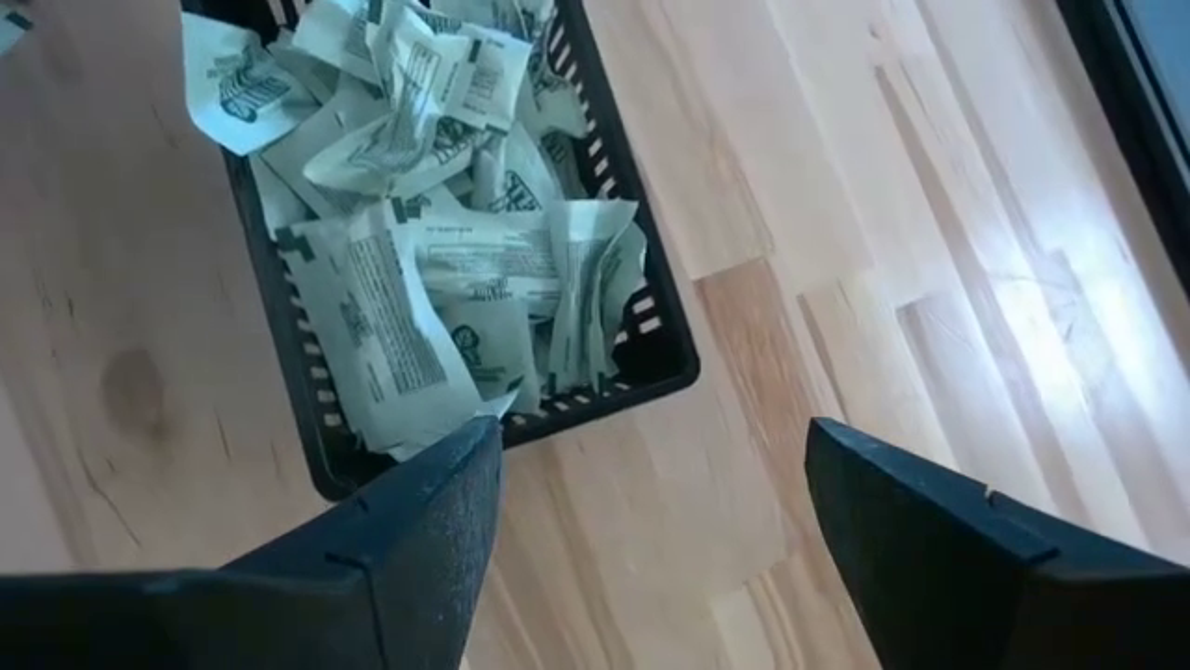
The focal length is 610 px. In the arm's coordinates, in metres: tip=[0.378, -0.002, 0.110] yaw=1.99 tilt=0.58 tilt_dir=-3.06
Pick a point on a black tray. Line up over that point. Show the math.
Black tray: pixel (655, 354)
Spot straight below the gripper: (561, 446)
Offset right in the picture ~ 0.022 m
Offset up in the picture ~ 0.028 m
Picture right, in the arm's axes = (cos(yaw), sin(yaw)) = (cos(1.99), sin(1.99)) = (-0.407, 0.913)
Picture up, in the arm's axes = (-sin(yaw), cos(yaw)) = (-0.913, -0.407)
Move = offset right * picture right + offset up * picture up = 0.022 * (-0.407, 0.913) + 0.028 * (-0.913, -0.407) = (-0.035, 0.009) m
Goal = tip + move = (0.378, -0.002) + (-0.035, 0.009) = (0.343, 0.007) m
Distance to move = sqrt((-0.035)**2 + 0.009**2) = 0.036 m
Lined up before the move (within 0.02 m)? 0.036 >= 0.02, so no
